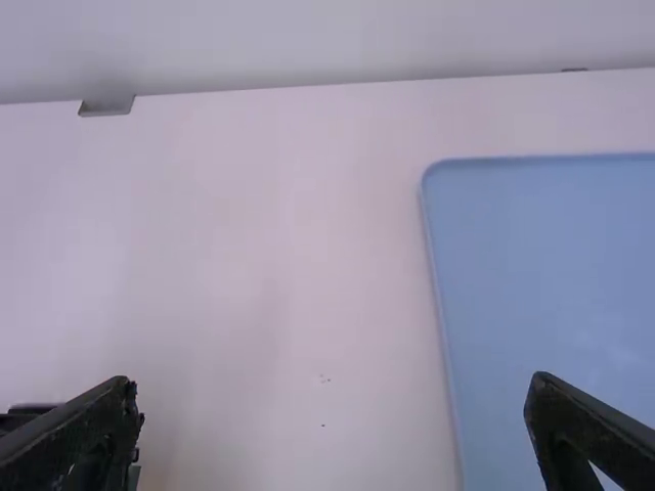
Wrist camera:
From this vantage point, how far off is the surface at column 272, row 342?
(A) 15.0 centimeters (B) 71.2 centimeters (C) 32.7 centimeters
(C) 32.7 centimeters
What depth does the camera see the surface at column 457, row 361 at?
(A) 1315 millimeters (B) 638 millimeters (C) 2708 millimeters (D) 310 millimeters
(D) 310 millimeters
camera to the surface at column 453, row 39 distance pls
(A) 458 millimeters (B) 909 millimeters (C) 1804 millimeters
(A) 458 millimeters
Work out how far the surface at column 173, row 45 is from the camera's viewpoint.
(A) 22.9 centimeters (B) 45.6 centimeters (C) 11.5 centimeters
(B) 45.6 centimeters
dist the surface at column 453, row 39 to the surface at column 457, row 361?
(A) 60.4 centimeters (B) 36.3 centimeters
(B) 36.3 centimeters
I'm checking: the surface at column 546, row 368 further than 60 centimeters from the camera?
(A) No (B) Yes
(A) No
